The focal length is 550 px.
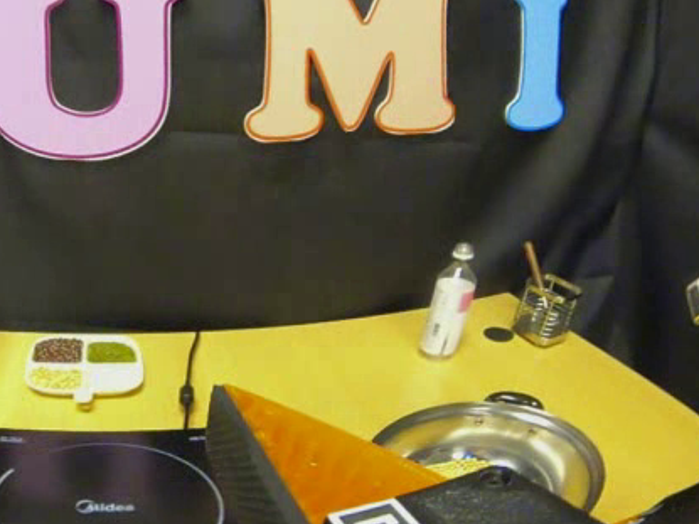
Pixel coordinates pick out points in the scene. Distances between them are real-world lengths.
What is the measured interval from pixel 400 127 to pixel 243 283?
0.34 metres

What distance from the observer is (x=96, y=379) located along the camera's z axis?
24.99 inches

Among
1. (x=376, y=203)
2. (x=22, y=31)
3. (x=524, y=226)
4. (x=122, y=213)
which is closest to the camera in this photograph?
(x=22, y=31)

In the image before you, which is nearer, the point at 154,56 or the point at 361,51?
the point at 154,56

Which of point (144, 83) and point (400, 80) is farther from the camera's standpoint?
point (400, 80)

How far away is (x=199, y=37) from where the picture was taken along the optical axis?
2.052 feet

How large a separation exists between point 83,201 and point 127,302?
18.9 centimetres

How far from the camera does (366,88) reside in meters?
0.73

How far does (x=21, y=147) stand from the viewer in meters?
0.60

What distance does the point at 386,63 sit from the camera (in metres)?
0.73

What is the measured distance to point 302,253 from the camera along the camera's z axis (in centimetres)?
81.1

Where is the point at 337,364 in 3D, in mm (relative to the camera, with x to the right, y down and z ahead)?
(-7, 167, 790)

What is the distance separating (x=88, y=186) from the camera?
656 mm

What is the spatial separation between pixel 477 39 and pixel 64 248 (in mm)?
725

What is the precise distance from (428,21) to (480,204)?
1.129 ft

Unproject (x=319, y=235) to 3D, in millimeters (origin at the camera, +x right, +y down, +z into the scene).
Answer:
(-46, -45, 808)

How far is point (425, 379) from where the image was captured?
774 millimetres

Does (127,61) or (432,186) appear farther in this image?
(432,186)

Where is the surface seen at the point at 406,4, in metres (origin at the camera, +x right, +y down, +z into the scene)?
(0.116, -0.393, 0.704)

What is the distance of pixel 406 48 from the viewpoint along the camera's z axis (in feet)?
2.39

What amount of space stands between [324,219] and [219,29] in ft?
1.11

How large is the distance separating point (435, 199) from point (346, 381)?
338 millimetres

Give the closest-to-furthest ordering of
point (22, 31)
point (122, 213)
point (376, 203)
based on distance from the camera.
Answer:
point (22, 31), point (122, 213), point (376, 203)
